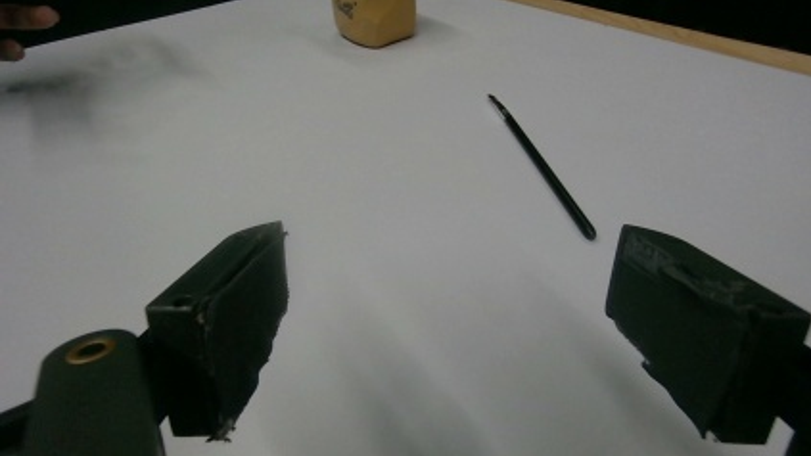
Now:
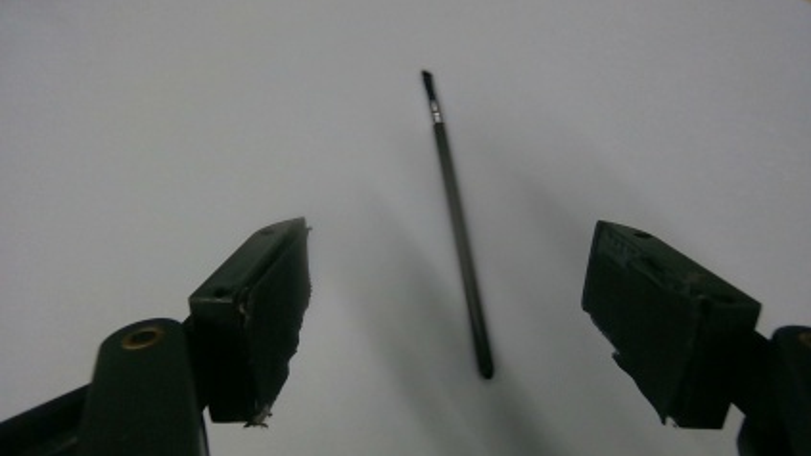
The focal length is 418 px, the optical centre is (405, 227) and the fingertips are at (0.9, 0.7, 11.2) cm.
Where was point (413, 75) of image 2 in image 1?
[479, 97]
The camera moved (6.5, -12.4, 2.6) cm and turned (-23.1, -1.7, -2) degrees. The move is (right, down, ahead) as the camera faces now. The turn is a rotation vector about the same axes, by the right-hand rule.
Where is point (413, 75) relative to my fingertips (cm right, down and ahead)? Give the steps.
In image 1: (479, 97)
Lens distortion: small
Without the rotation = (479, 97) rotated by (23.1, 1.7, 2) degrees = (522, -126)
Disparity in y = -126 − 75 = -201 px
Pixels from centre = -126 − 227 = -353 px
Depth = (focal length × move down − pixels from centre × move ahead) ÷ disparity = (418 × (-12.4) − (-353) × 2.6) ÷ (-201) = (-5183.2 − (-917.8)) ÷ (-201) = -4265.4 ÷ (-201) = 21.2 cm
Right of the camera = (x − centre x) × depth ÷ focal length = (413 − 405) × 21.2 ÷ 418 = 0.4 cm
Down from the camera = (y − centre y) × depth ÷ focal length = (75 − 227) × 21.2 ÷ 418 = -7.7 cm
Offset = (right, down, depth) − fingertips = (0.4, -7.7, 21.2) − (0.9, 0.7, 11.2) = (-0.5, -8.4, 10.0) cm
Between the fingers? no
